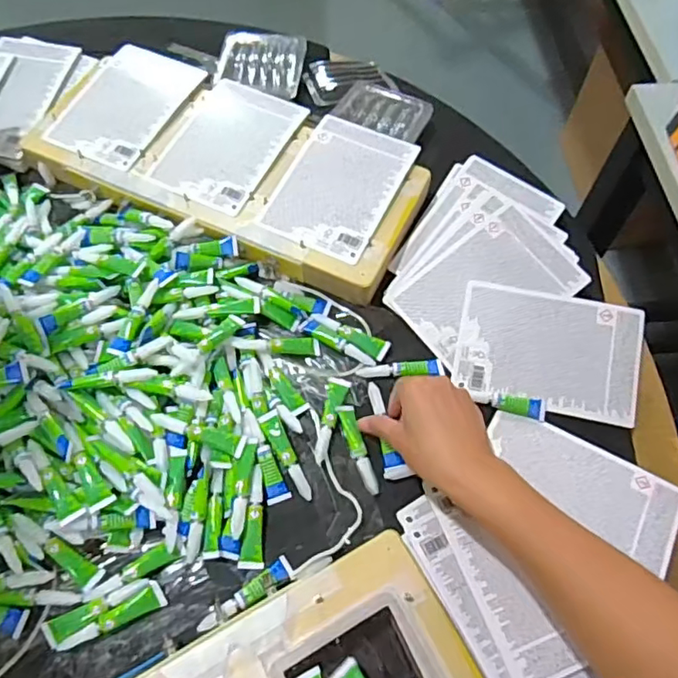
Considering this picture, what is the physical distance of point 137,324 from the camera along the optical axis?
0.54m

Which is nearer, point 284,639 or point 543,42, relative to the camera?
point 284,639

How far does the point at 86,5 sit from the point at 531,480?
254.3 cm

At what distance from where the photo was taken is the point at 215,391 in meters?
0.54

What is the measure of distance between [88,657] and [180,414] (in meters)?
0.20

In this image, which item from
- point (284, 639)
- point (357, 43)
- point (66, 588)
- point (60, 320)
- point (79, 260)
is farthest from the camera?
point (357, 43)

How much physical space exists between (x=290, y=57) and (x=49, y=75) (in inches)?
11.50

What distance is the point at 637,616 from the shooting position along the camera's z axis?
13.63 inches

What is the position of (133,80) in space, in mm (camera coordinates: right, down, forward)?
(-238, -299, 682)

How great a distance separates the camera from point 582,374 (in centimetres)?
55.3

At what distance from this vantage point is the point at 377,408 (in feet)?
1.78

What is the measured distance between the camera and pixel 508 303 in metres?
0.58

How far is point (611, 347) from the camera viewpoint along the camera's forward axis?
1.830 feet

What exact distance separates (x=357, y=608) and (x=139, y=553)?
0.610 feet

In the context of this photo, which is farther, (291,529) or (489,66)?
(489,66)

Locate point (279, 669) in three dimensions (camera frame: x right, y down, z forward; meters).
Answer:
(-0.042, 0.234, 0.418)

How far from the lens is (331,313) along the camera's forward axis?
0.59 meters

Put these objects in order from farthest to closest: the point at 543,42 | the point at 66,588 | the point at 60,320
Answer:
the point at 543,42 → the point at 60,320 → the point at 66,588

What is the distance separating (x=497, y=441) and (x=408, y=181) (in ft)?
0.93

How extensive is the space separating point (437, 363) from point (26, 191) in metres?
0.48

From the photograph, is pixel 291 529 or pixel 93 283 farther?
pixel 93 283

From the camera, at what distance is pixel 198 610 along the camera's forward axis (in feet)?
1.53

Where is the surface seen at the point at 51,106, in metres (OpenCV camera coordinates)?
(-0.330, -0.266, 0.676)
